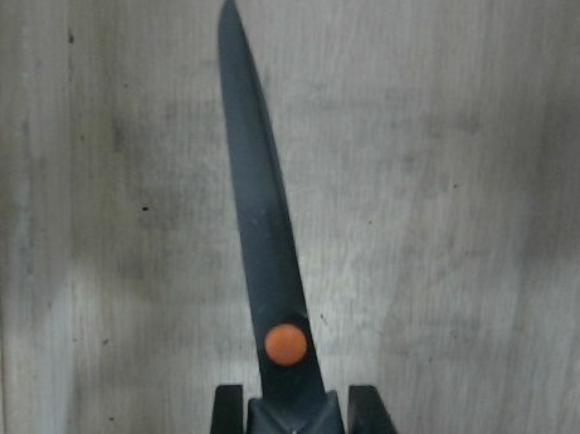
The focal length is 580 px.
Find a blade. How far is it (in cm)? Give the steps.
Position in the image: (292, 388)
Endpoints: (220, 20), (300, 427)
Span in pixels = sqrt((300 - 220)**2 + (427 - 20)**2) = 415 px
True span ~ 10.5 cm
Distance = focal length * true span / span in pixels = 580 * 10.5 / 415 = 14.7 cm
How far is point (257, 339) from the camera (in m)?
0.140
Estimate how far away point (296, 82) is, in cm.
18.7
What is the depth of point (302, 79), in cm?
18.7
